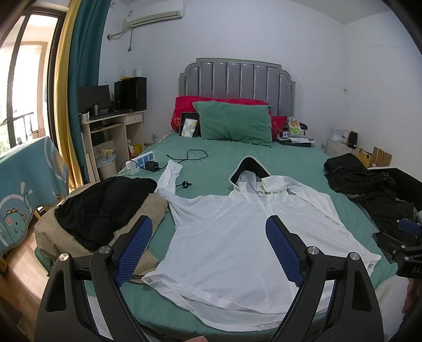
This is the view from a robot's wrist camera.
Q1. What is the direct line distance between the surface at (286, 61) and the green bed sheet @ (216, 157)?
A1. 1.70 m

Q2. Tell me the distance from the viewpoint to the green bed sheet @ (216, 157).
A2. 0.99 m

Q3. Distance from the white hooded zip jacket @ (224, 231) to the power strip @ (141, 161)?
A3. 0.56 m

Q4. Judging from the image, how far is the surface at (249, 59) from the surface at (196, 270)?
A4. 2.11 m

Q5. How far away does the white hooded zip jacket @ (224, 231) sit from the point where this was shot?
A5. 0.42 m

